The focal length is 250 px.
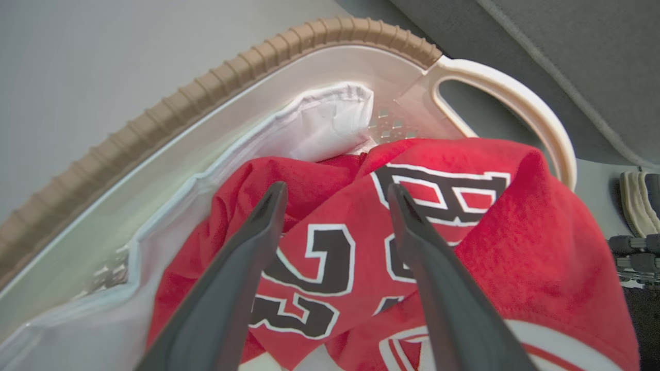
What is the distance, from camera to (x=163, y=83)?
0.23 metres

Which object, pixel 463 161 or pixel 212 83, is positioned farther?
pixel 463 161

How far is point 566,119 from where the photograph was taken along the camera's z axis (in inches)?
10.51

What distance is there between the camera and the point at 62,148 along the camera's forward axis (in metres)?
0.19

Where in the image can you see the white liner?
[325,124]

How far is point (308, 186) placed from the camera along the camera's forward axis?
0.13 m

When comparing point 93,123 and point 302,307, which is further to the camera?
point 93,123

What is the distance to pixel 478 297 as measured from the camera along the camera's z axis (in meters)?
0.06

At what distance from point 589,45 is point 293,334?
1.064ft

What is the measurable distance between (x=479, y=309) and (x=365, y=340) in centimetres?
11.1

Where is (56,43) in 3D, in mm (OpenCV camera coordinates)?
(-240, -118, 203)

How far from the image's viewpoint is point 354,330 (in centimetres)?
14.9

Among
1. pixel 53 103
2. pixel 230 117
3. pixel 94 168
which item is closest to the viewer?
pixel 94 168

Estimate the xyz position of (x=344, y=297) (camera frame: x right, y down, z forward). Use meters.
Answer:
(0.007, 0.059, 0.122)

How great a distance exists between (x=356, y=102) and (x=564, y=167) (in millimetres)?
120

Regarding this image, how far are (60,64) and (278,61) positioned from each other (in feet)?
0.78

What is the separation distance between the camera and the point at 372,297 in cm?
12.5

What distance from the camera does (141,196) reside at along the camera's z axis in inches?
3.70
